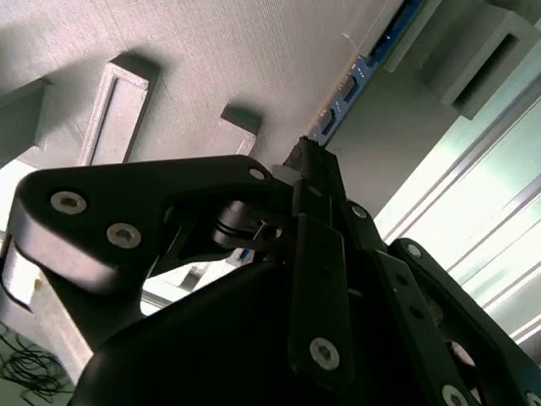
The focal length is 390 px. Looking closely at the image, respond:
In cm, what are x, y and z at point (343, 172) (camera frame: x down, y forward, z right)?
(-1.4, 18.0, 3.4)

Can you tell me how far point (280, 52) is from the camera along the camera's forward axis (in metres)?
0.151

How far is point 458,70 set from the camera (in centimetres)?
13.1

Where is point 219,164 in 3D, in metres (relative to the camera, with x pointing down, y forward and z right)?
(-0.011, 0.111, -0.014)

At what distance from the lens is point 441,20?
0.140m

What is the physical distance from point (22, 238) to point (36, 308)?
0.014 meters

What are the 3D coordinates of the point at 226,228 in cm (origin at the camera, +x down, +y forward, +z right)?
(0.7, 10.9, -1.2)

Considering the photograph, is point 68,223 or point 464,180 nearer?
point 68,223

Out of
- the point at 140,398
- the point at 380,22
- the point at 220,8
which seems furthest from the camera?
the point at 220,8

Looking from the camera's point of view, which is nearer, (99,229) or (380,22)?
(99,229)

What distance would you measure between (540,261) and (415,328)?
0.181 m

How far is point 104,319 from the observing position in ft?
0.227

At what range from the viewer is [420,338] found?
0.075 meters

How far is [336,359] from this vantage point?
65 millimetres

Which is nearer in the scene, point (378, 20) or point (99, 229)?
point (99, 229)

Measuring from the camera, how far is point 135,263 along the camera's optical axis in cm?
7.2

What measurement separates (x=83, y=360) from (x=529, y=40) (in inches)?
5.90

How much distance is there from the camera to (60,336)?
0.069 metres

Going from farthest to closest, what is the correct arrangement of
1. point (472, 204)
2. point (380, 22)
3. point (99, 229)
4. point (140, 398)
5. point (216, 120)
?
point (472, 204) → point (216, 120) → point (380, 22) → point (99, 229) → point (140, 398)

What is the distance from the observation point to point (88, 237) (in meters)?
0.072

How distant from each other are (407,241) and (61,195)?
0.094 m

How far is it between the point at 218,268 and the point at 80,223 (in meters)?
0.160

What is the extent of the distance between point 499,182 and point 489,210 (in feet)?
0.056
